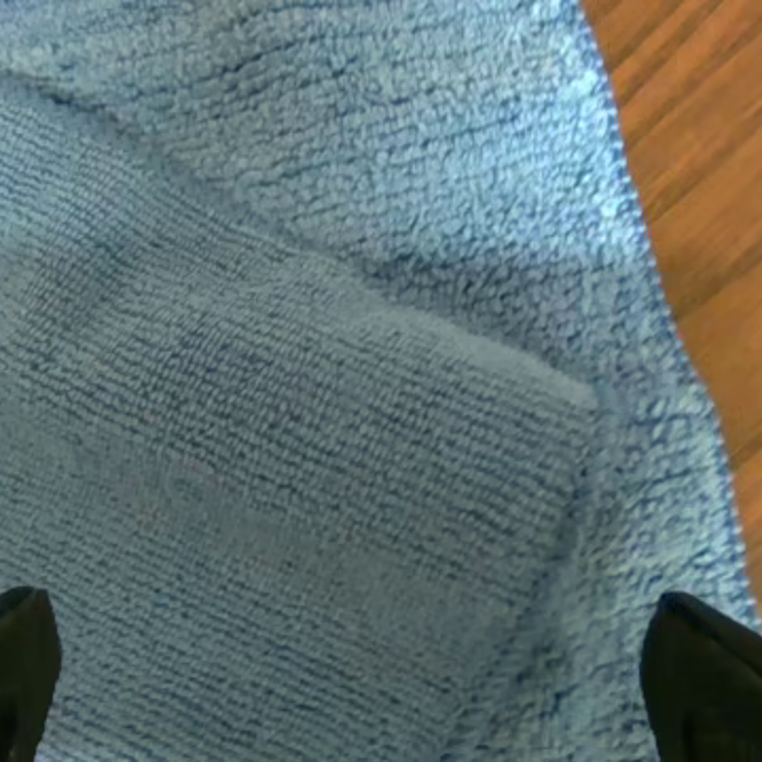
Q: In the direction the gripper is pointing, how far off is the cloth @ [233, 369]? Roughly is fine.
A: About 3 cm.
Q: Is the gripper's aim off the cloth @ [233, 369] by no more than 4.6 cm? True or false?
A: True.
